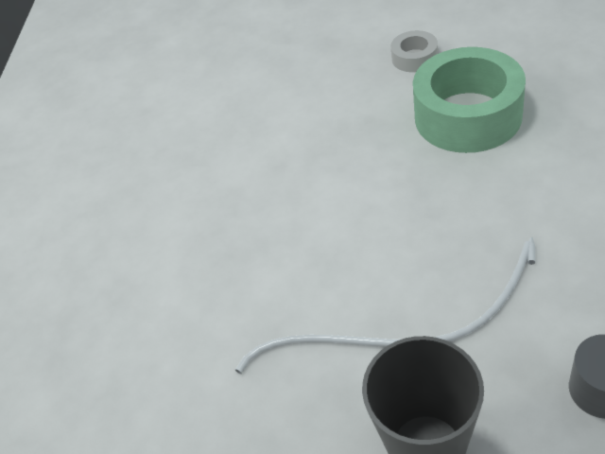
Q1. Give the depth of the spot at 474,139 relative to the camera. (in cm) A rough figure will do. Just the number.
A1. 75

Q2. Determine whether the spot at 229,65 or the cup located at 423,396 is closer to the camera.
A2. cup located at 423,396

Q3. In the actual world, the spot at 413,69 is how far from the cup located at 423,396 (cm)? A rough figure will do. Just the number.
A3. 43

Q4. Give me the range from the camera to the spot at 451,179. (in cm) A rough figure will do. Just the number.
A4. 74

